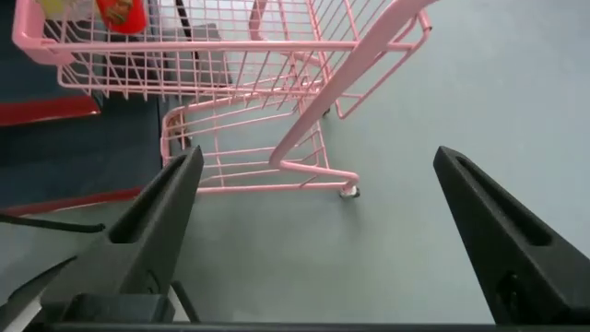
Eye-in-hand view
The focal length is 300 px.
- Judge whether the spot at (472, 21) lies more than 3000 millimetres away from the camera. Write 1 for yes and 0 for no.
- 0
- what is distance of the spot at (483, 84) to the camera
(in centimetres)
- 130.7 centimetres
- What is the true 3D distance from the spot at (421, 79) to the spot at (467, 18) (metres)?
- 0.456 metres
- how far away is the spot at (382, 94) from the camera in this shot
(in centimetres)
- 121.9 centimetres
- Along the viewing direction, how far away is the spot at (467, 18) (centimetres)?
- 141.4 centimetres
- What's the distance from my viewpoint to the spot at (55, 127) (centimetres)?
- 91.3 centimetres
